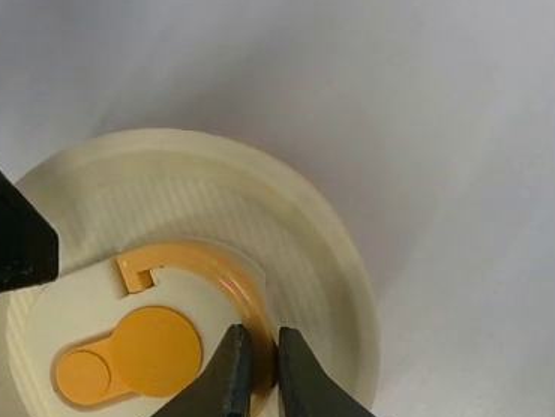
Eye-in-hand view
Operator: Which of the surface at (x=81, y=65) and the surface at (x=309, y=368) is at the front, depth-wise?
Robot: The surface at (x=309, y=368)
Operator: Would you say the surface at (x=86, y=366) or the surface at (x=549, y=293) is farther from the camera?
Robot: The surface at (x=549, y=293)
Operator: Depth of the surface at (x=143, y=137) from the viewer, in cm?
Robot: Around 14.8 centimeters
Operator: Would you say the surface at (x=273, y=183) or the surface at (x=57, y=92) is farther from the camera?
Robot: The surface at (x=57, y=92)
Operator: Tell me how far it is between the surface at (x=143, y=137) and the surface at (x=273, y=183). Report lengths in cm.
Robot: Around 3.5 centimeters
